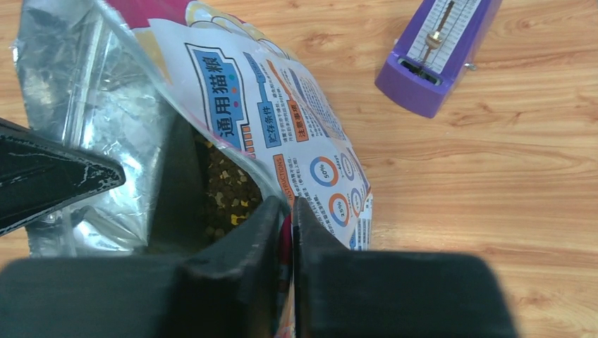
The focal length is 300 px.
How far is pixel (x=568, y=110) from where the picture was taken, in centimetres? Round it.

38 centimetres

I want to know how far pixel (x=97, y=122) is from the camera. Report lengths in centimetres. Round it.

18 centimetres

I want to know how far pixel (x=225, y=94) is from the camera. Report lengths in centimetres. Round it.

15 centimetres

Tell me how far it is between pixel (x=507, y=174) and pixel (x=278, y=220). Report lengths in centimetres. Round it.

38 centimetres

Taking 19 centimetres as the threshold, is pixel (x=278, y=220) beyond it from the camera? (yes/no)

no

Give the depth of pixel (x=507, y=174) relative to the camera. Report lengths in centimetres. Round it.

38 centimetres

